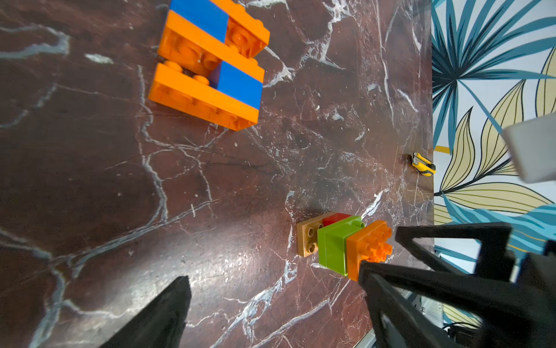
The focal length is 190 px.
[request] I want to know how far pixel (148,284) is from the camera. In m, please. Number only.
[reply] 0.124
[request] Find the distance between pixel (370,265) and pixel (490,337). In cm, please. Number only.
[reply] 5.7
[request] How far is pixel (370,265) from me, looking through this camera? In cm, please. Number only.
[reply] 13.2
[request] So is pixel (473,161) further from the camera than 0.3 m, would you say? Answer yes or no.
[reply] Yes
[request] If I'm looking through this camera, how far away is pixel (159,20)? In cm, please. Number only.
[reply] 12.8
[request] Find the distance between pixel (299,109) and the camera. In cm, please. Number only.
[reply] 21.1
